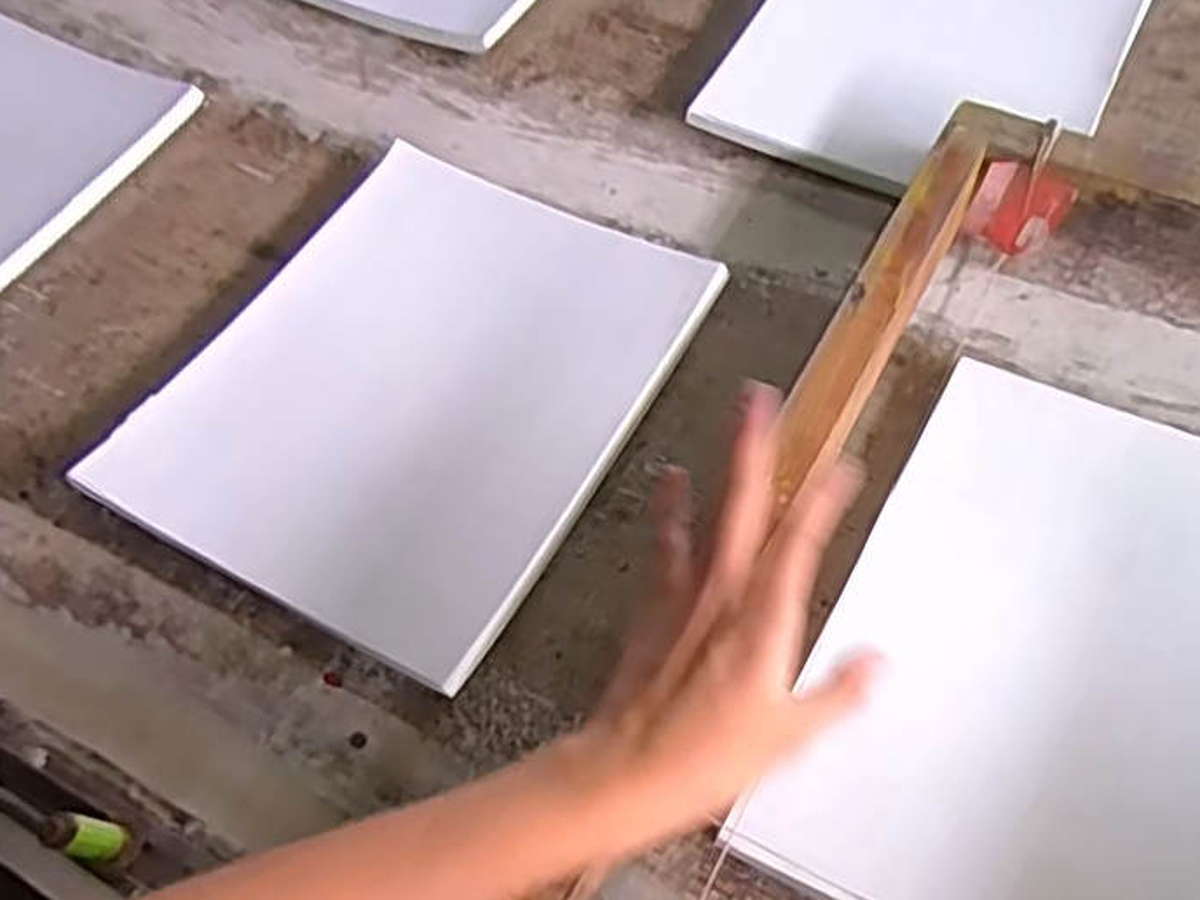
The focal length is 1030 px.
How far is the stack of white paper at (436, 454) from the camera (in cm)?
55.3
